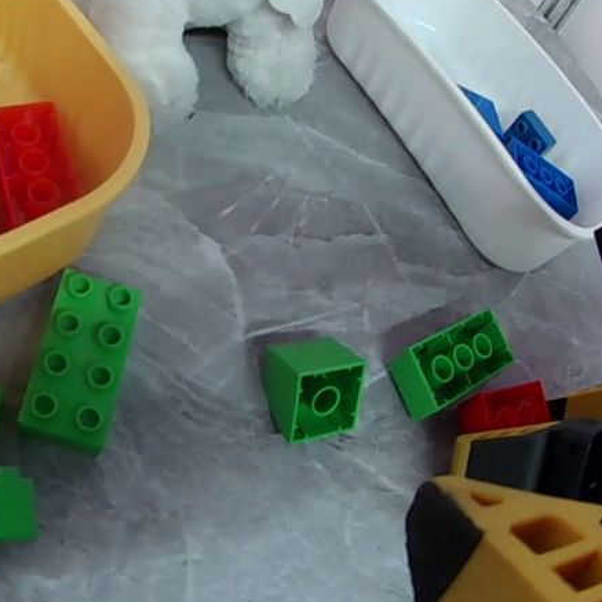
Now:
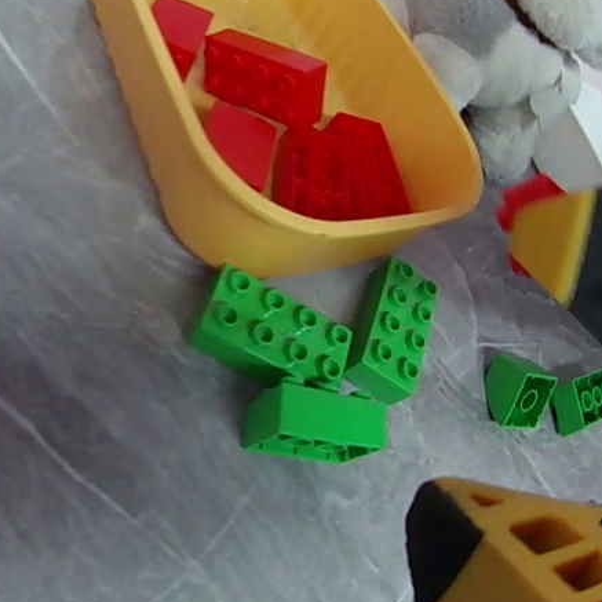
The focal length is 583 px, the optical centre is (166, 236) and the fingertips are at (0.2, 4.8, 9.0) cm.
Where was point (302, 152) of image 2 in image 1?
out of view
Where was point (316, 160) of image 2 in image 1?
out of view
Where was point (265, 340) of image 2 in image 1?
out of view
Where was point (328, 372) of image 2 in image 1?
out of view
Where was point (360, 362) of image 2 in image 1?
[17, 423]
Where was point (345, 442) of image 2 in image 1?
out of view
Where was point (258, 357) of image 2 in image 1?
out of view
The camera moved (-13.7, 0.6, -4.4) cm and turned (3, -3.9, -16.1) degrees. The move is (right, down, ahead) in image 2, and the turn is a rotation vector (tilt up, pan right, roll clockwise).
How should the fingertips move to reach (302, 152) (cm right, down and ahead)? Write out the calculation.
Match in image 1: out of view, so can't triangulate
Estimated depth ≈ 27.3 cm
Right of the camera = (x - centre x) × depth / focal length = (302 - 166) × 27.3 / 583 = 6.4 cm
Down from the camera = (y - centre y) × depth / focal length = (152 - 236) × 27.3 / 583 = -3.9 cm
From the fingertips = (right, down, depth) - fingertips = (6.4, -3.9, 27.3) - (0.2, 4.8, 9.0) = (6.2, -8.7, 18.3) cm
Would the fingertips close on that exact spot? no
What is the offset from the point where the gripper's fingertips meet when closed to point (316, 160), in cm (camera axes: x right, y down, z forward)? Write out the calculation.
Match in image 1: out of view, so can't triangulate
Estimated depth ≈ 27.3 cm
Right of the camera ≈ 7.2 cm
Down from the camera ≈ -3.7 cm
From the fingertips = (right, down, depth) - fingertips = (7.2, -3.7, 27.3) - (0.2, 4.8, 9.0) = (7.0, -8.5, 18.3) cm
Would the fingertips close on that exact spot? no
